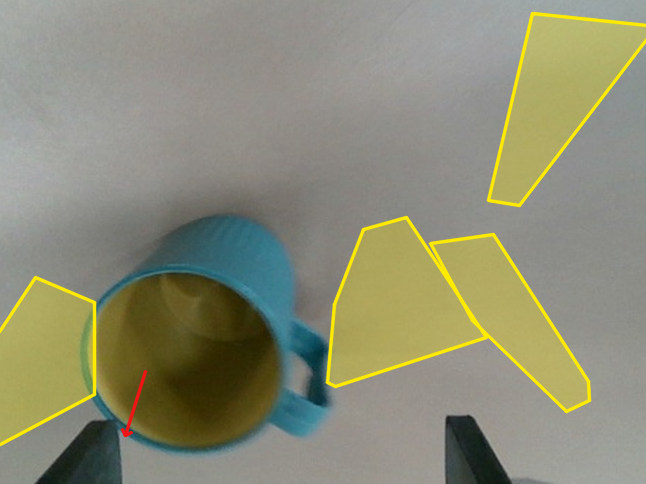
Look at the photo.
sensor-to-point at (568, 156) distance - 30 cm
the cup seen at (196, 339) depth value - 30 cm
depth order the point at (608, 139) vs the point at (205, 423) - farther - the point at (608, 139)
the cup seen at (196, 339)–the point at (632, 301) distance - 25 cm
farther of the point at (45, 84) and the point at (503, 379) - the point at (503, 379)
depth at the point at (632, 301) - 32 cm
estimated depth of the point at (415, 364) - 33 cm
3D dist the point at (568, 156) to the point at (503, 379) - 14 cm
